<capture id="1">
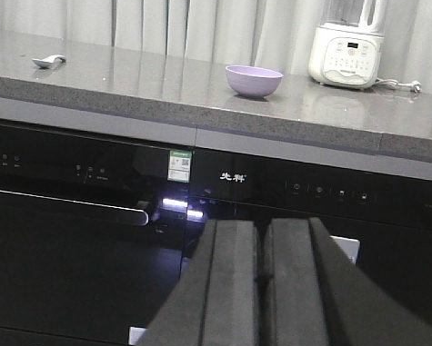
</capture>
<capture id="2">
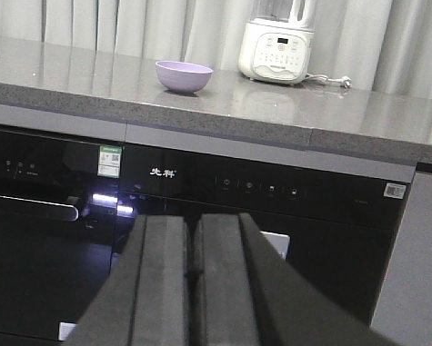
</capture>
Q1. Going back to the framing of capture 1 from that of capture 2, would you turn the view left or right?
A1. Left.

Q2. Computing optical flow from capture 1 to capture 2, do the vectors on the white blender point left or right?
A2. Left.

